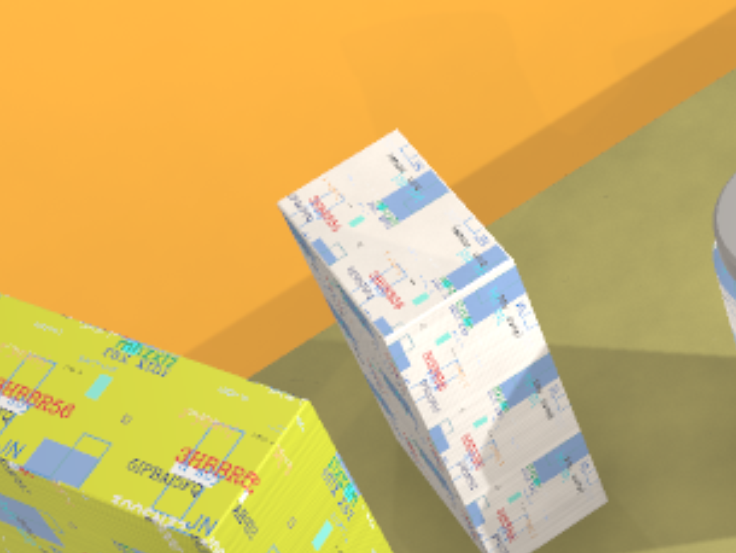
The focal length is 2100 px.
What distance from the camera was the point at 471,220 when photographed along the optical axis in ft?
2.62

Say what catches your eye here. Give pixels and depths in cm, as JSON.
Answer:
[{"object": "box", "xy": [447, 346], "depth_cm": 79.2}]

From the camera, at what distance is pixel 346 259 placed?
2.647 ft

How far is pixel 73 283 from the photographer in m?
1.12

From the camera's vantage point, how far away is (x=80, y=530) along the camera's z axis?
726mm

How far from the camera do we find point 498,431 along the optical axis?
2.735ft
